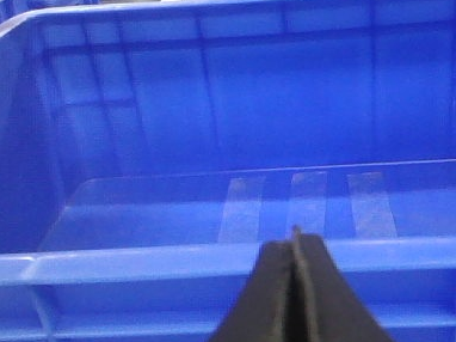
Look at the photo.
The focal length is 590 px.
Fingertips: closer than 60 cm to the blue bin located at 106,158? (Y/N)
Y
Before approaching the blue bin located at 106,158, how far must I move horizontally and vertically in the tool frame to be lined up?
left: 16.4 cm and down: 14.7 cm
